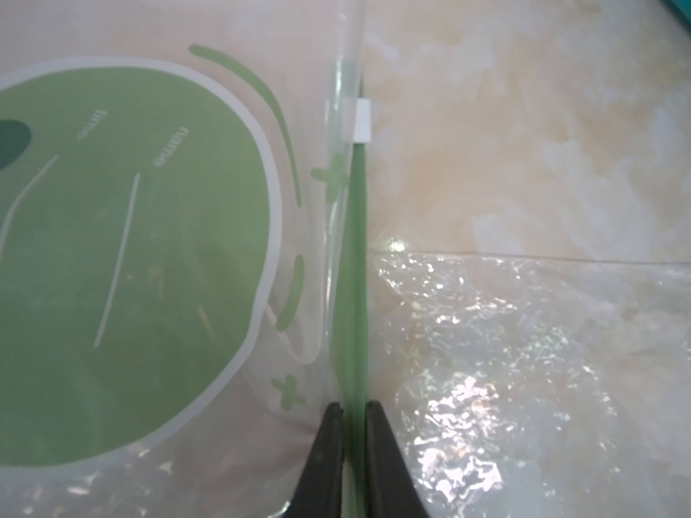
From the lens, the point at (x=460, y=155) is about 109 millimetres away.
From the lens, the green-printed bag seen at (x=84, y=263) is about 97 millimetres away.
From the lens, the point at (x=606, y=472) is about 105 millimetres away.
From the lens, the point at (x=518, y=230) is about 109 millimetres away.
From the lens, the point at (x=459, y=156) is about 109 millimetres away.
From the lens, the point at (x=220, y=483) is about 98 millimetres away.
